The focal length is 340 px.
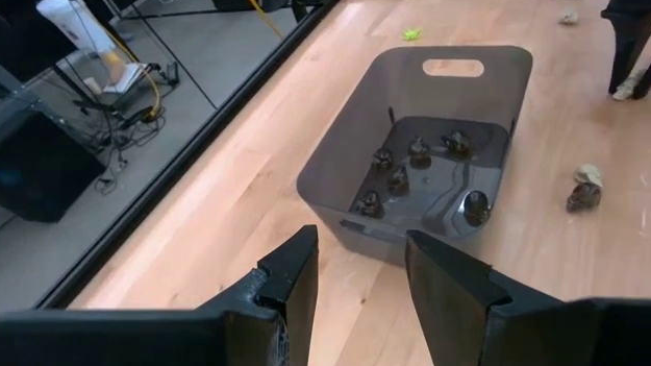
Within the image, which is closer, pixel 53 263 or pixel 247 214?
pixel 247 214

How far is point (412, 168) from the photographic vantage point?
33.7cm

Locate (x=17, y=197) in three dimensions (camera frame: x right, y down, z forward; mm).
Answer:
(-1742, 82, 1884)

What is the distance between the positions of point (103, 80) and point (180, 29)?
42.08 inches

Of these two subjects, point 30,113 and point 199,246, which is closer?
point 199,246

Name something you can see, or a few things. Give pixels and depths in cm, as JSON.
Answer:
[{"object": "dark grey tray", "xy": [427, 161], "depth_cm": 33.7}]

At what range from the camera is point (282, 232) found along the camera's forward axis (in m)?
0.342

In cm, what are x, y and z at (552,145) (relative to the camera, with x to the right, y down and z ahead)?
(20.8, -3.4, 30.7)

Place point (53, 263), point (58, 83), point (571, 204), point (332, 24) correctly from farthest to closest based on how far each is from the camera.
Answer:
point (58, 83)
point (53, 263)
point (332, 24)
point (571, 204)

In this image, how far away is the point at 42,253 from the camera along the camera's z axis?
187.7cm

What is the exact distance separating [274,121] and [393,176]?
21.0 cm

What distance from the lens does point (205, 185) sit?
1.405ft

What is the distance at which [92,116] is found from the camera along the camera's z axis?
9.002 ft

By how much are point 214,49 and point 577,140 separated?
301.9cm

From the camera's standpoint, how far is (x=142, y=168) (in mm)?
2110

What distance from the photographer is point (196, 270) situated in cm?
34.4

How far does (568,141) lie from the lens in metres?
0.305

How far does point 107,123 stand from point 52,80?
0.840 meters
